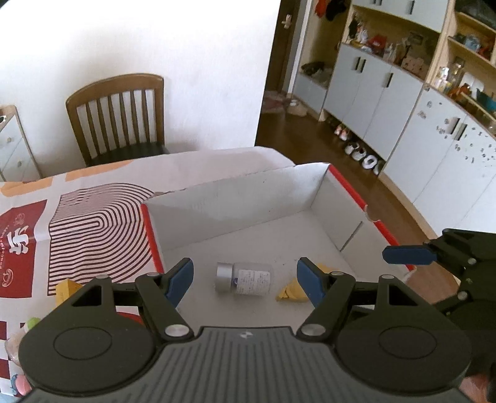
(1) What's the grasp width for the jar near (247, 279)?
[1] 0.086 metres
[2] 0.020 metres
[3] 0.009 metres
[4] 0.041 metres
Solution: [4]
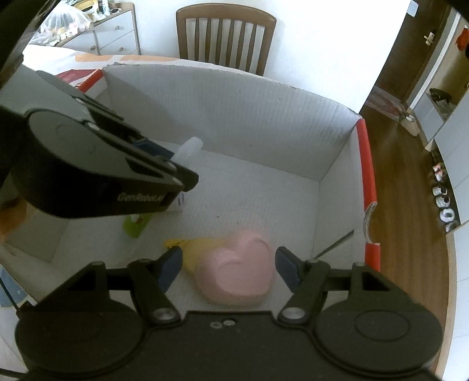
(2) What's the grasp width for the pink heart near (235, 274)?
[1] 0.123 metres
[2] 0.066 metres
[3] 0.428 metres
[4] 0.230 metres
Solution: [2]
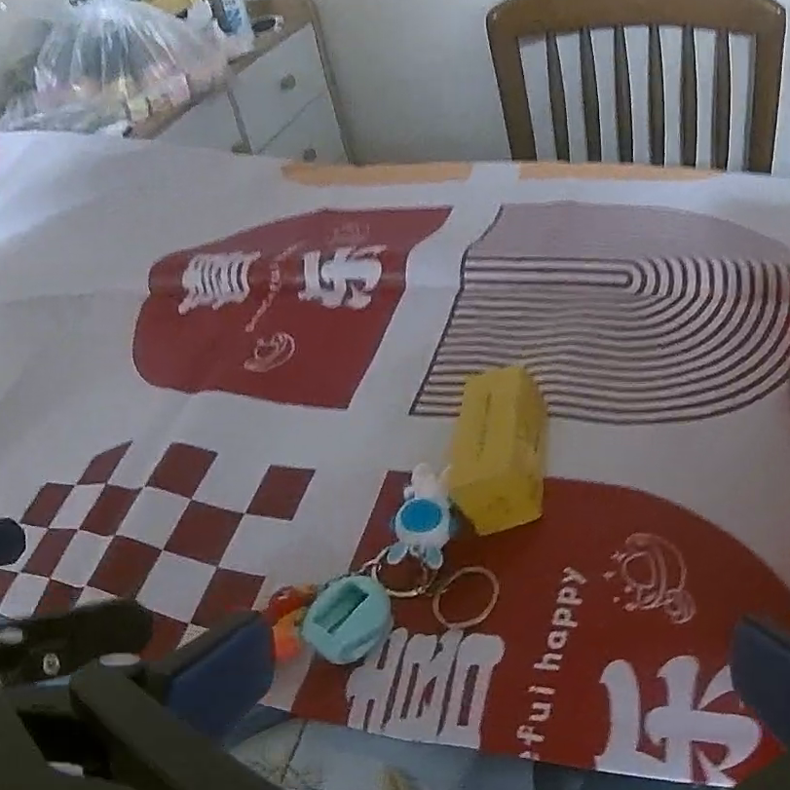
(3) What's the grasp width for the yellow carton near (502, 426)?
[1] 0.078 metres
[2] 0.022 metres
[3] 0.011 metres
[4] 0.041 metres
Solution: [4]
